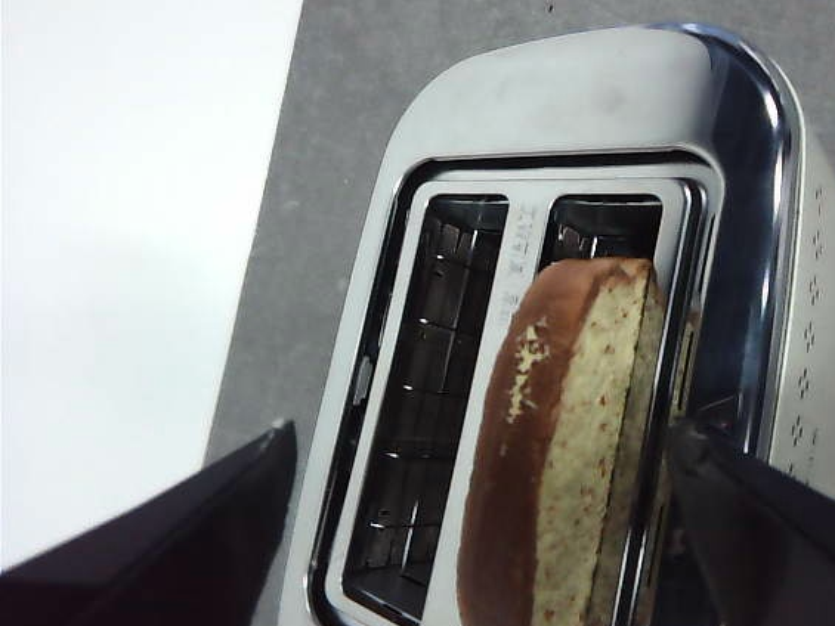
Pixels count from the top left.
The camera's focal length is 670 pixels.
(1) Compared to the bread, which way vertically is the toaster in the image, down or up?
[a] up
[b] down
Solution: [a] up
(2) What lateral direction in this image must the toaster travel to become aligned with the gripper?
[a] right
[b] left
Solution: [b] left
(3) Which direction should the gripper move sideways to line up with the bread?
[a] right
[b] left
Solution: [a] right
